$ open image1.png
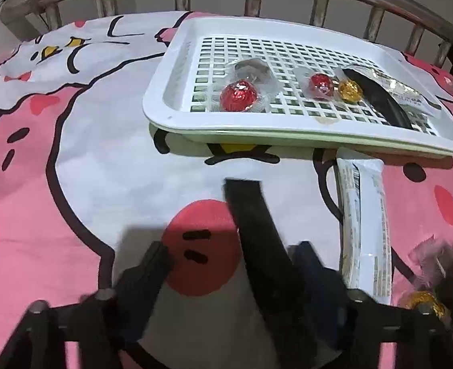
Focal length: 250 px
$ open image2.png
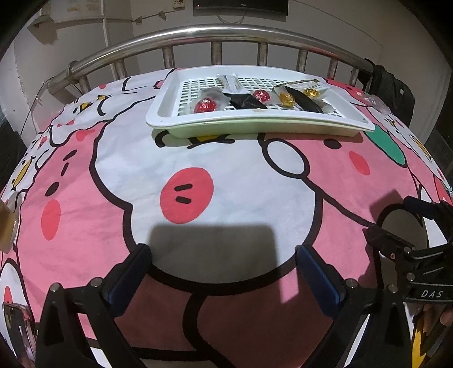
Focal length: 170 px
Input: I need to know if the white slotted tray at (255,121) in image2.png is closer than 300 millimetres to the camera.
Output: Yes.
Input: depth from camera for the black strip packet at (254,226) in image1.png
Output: The black strip packet at (254,226) in image1.png appears at a camera distance of 129 millimetres.
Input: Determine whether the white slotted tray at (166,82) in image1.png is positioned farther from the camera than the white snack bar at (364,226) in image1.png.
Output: Yes.
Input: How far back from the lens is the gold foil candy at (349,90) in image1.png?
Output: Looking through the camera, the gold foil candy at (349,90) in image1.png is about 195 millimetres away.
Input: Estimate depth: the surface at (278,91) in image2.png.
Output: From where the picture was taken, the surface at (278,91) in image2.png is about 225 millimetres away.
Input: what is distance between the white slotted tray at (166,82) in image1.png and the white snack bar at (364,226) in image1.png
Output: The white slotted tray at (166,82) in image1.png and the white snack bar at (364,226) in image1.png sit about 163 millimetres from each other.
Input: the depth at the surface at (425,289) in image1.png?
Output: The surface at (425,289) in image1.png appears at a camera distance of 111 millimetres.
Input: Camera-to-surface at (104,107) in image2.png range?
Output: The distance between the lens and the surface at (104,107) in image2.png is 255 millimetres.
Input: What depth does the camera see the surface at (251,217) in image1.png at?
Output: The surface at (251,217) in image1.png has a depth from the camera of 134 millimetres.
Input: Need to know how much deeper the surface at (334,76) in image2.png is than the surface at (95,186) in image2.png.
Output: The surface at (334,76) in image2.png sits deeper in the scene than the surface at (95,186) in image2.png, by 292 millimetres.
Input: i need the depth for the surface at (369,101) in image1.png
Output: Judging by eye, the surface at (369,101) in image1.png is 208 millimetres from the camera.
